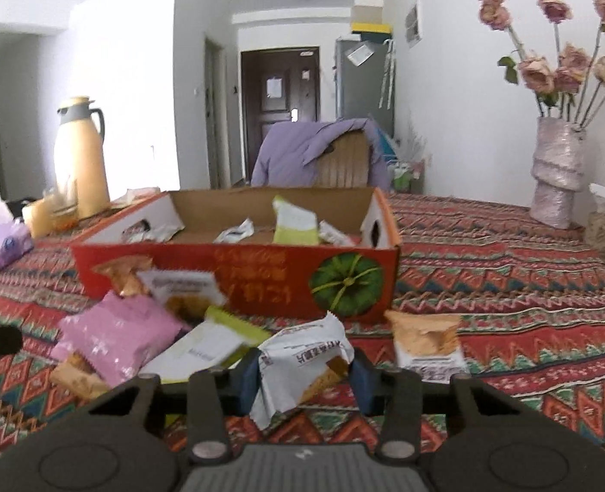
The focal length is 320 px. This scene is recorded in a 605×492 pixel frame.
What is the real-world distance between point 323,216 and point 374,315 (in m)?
0.231

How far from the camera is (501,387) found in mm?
179

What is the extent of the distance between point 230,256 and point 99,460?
0.214m

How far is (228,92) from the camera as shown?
3981mm

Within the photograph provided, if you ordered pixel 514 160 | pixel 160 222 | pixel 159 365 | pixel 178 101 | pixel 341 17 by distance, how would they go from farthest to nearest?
pixel 341 17 → pixel 178 101 → pixel 514 160 → pixel 160 222 → pixel 159 365

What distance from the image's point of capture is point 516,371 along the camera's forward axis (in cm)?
19.1

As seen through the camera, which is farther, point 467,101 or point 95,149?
point 467,101

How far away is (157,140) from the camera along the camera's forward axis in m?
2.629

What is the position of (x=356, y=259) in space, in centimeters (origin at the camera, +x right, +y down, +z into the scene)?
(4.1, 1.0, 23.9)

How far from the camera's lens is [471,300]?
0.291 m

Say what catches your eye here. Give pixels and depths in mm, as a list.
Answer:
- white snack packet (305,361): 127 mm
- red cardboard box (262,279): 258 mm

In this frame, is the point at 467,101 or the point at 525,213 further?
the point at 467,101

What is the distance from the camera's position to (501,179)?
99.8 cm

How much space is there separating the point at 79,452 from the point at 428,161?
2.119 metres

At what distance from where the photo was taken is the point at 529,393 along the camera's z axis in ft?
0.551

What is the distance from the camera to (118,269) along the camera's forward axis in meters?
0.250

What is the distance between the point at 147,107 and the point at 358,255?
300.6 cm

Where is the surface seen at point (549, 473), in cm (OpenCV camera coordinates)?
(4.6, 4.0, 3.4)
